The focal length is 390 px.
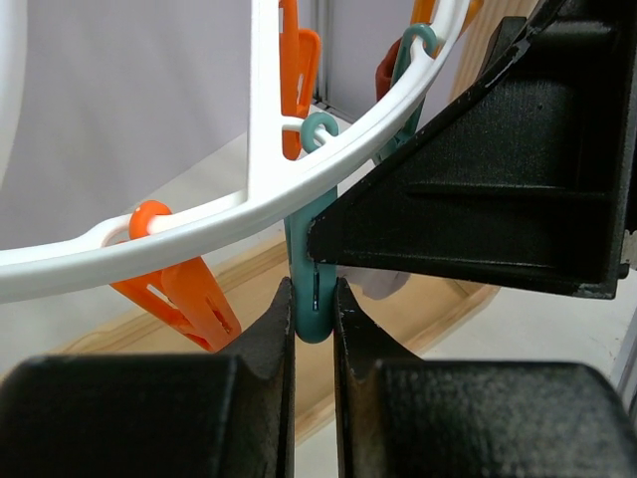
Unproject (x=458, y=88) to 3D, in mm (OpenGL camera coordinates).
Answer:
(137, 155, -389)

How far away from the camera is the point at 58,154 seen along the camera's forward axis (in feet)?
1.680

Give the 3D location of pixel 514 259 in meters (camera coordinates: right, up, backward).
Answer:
(0.055, -0.005, -0.110)

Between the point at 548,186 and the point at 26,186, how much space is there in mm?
600

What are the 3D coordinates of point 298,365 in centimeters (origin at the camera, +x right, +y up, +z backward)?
(-3.0, -15.5, -48.5)

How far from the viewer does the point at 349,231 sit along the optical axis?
11.7cm

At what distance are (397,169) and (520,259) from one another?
4.3 centimetres

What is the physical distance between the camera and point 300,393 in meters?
0.462

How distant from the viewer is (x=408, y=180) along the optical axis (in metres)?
0.113

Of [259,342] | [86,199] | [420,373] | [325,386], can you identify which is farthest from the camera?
[86,199]

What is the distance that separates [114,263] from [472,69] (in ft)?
1.214

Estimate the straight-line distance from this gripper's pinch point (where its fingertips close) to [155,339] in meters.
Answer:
0.429

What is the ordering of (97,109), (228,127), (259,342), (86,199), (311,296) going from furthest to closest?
1. (228,127)
2. (86,199)
3. (97,109)
4. (311,296)
5. (259,342)

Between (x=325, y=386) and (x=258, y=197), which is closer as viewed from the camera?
(x=258, y=197)

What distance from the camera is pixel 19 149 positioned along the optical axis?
1.548ft

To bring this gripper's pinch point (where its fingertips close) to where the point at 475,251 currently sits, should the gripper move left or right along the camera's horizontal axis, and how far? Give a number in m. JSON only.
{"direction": "right", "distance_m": 0.046}

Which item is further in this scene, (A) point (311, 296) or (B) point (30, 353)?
(B) point (30, 353)

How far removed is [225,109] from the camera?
2.297 ft

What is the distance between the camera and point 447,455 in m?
0.030

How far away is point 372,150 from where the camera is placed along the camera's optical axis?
11.6 centimetres

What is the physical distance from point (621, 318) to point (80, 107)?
784 millimetres

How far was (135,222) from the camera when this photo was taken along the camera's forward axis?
0.322ft

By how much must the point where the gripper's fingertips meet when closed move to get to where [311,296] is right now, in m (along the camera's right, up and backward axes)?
(-0.002, -0.001, 0.018)

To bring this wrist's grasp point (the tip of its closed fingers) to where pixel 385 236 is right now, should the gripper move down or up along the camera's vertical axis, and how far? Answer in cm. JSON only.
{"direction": "up", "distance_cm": 1.9}

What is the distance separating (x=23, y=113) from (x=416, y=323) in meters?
0.548

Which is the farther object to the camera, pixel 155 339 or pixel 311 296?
pixel 155 339
